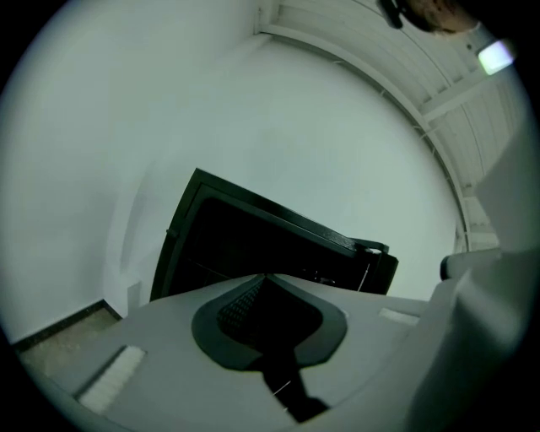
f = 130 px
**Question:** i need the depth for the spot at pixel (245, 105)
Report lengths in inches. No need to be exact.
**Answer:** Around 24 inches.

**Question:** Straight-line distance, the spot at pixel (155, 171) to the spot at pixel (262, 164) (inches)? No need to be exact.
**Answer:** Around 22 inches.

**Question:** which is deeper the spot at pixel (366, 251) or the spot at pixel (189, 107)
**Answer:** The spot at pixel (189, 107).

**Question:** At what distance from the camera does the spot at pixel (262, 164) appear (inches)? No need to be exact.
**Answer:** Around 24 inches.

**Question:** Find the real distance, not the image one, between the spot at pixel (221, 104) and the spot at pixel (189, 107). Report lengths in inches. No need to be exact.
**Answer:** Around 8 inches.

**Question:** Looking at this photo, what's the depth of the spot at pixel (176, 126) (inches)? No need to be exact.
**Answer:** Around 21 inches.

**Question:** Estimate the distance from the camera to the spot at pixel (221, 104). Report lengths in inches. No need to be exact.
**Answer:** Around 23 inches.

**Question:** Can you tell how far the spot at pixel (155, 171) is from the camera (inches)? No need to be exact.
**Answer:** Around 20 inches.

